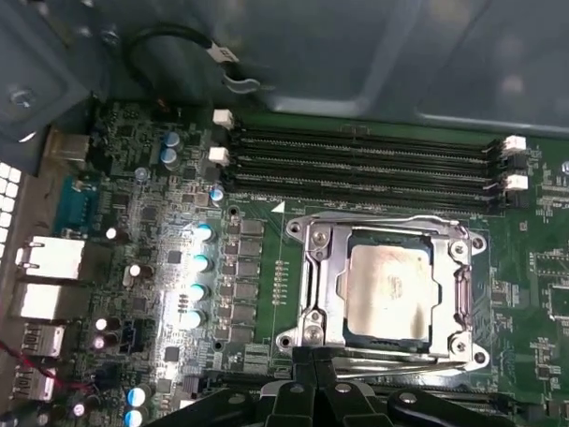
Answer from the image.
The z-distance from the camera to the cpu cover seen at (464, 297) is 0.176 m.
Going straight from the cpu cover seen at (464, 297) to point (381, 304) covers 0.041 m.
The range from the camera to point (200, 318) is 0.171 m.
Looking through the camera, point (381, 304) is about 0.173 m away.
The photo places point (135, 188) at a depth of 0.192 m.
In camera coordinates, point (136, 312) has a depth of 0.178 m.
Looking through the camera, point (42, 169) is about 0.165 m away.
